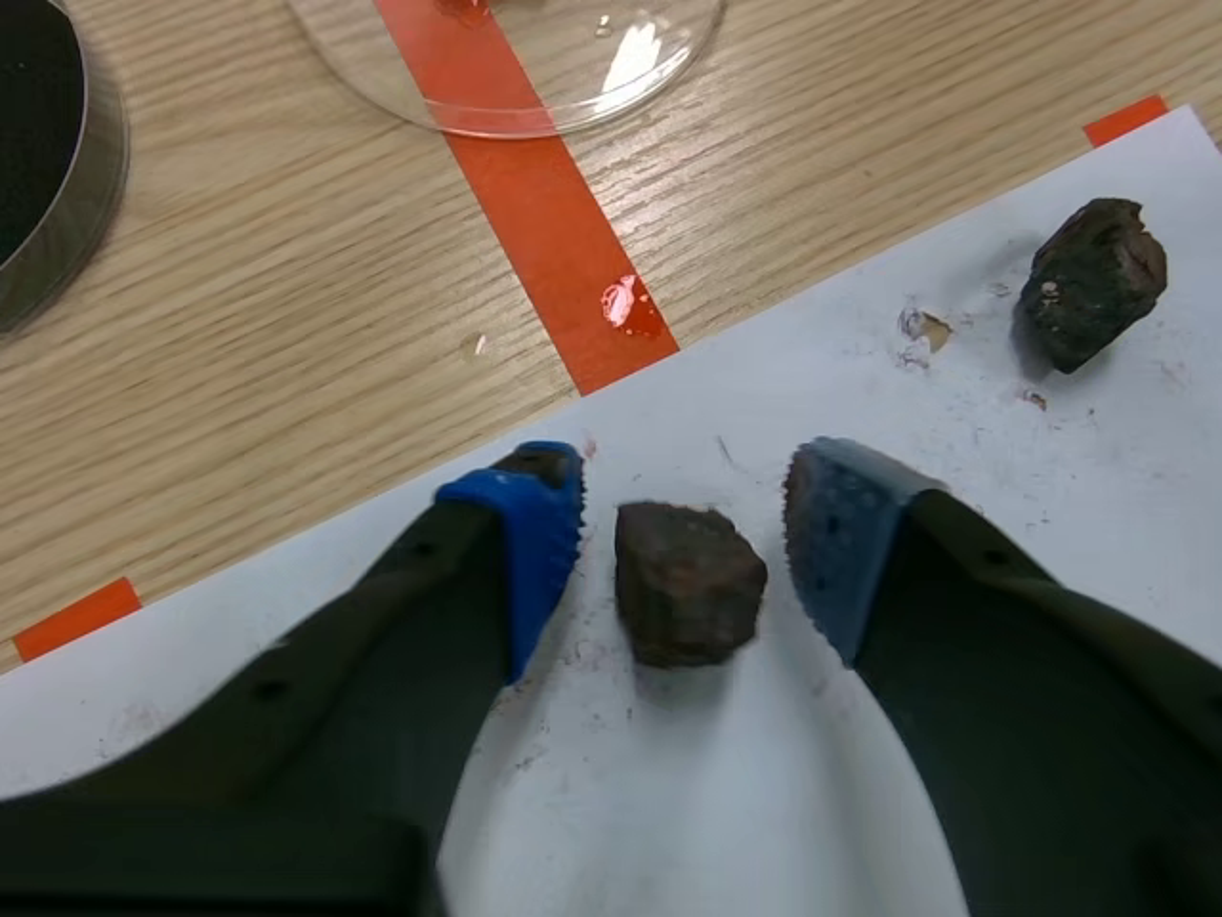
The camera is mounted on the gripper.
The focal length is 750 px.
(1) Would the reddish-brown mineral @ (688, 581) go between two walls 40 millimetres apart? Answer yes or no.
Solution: Yes.
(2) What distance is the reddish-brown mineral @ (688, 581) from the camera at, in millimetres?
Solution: It's about 121 millimetres away.
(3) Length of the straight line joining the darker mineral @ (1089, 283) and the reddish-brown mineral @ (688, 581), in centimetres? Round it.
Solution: Around 8 centimetres.
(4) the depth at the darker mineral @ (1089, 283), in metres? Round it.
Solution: Estimated at 0.12 metres.
